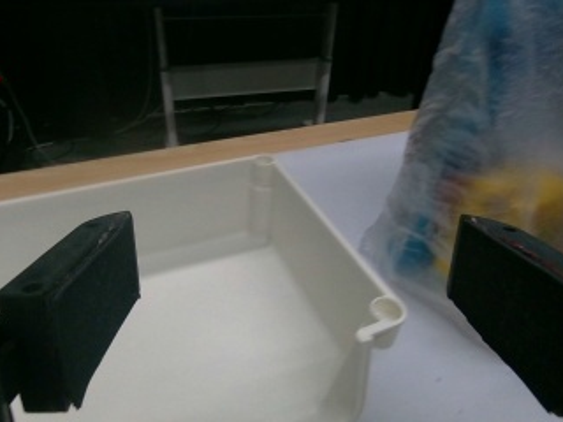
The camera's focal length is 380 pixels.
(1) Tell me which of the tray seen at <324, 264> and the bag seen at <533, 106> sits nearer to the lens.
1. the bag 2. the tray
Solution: 1
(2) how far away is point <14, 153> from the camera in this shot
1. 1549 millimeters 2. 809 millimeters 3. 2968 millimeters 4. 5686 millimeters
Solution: 1
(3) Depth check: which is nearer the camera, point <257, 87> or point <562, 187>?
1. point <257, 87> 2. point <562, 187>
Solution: 2
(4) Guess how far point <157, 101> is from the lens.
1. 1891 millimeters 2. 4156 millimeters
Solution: 1
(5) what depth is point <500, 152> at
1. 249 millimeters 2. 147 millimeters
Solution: 1
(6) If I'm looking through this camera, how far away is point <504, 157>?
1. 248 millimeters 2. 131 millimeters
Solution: 1
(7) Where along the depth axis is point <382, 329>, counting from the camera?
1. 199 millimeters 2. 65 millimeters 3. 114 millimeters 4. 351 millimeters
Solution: 1
